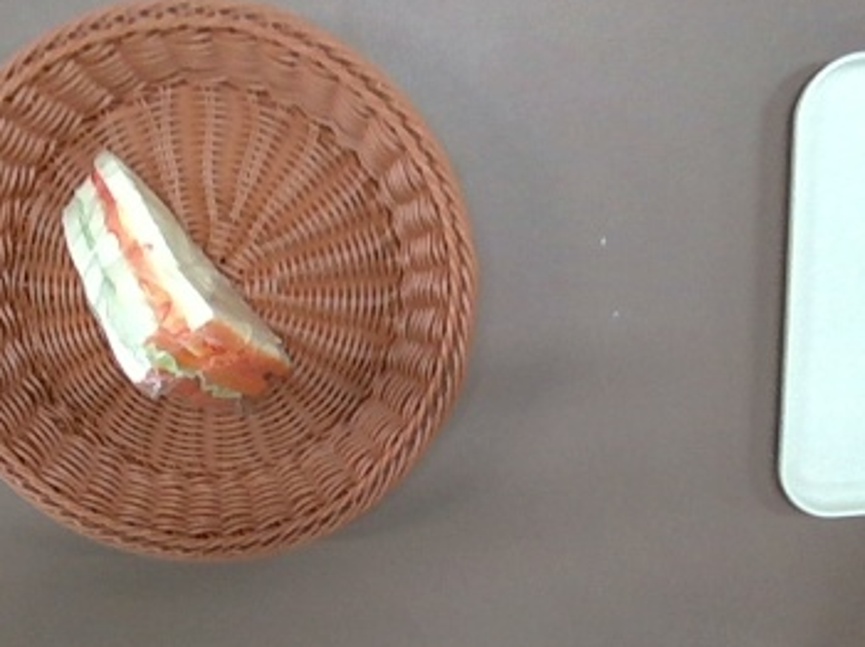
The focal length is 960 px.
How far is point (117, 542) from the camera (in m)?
0.53
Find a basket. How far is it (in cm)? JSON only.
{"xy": [25, 445], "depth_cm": 53.1}
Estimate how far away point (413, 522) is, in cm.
59.0
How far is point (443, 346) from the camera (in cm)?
50.3
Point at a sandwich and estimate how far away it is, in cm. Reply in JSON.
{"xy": [164, 285], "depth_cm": 44.1}
